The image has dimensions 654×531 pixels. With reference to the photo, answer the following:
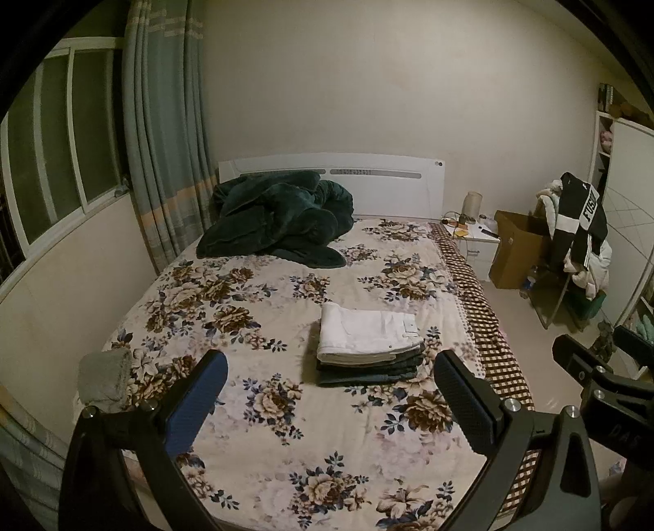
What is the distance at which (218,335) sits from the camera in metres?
0.88

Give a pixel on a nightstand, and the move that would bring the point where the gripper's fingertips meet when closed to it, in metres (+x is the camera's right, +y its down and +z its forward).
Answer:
(476, 240), offset (1.100, -0.318, 1.503)

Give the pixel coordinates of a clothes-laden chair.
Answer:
(576, 236)

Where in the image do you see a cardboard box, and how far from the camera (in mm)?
[519,248], 1567 mm

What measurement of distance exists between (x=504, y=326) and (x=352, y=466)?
1.59 metres

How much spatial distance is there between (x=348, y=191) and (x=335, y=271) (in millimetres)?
797

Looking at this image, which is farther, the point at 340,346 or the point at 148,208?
the point at 148,208

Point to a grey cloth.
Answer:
(104, 380)

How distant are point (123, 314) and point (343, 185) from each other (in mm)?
1751

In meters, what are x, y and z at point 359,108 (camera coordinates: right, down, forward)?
(0.217, -1.218, 1.493)

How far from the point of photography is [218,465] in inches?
19.72

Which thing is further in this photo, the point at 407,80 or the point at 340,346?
the point at 407,80

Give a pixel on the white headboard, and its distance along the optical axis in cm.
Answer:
(331, 171), 174.2 cm

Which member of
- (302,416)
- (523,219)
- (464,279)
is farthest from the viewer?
(523,219)

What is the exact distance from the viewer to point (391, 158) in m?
1.66

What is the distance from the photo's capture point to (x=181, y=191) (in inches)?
58.44

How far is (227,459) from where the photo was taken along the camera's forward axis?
0.52m

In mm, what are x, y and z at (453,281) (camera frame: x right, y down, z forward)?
(612, 15, 1140)

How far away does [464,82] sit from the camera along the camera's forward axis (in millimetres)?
1249

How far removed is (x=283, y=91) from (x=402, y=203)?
125.0 centimetres

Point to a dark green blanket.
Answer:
(278, 220)

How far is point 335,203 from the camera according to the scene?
164.4 cm

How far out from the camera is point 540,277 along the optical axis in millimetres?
1578
